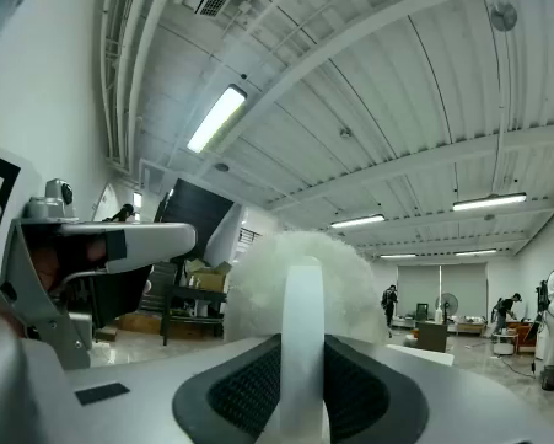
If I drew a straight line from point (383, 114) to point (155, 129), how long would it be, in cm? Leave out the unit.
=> 308.6
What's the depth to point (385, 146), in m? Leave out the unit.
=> 2.068
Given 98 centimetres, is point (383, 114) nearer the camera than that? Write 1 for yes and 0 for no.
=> 0
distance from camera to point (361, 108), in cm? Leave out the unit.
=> 169.8
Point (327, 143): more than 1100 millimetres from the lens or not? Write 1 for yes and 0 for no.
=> 1
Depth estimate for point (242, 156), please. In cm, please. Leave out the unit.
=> 294.9
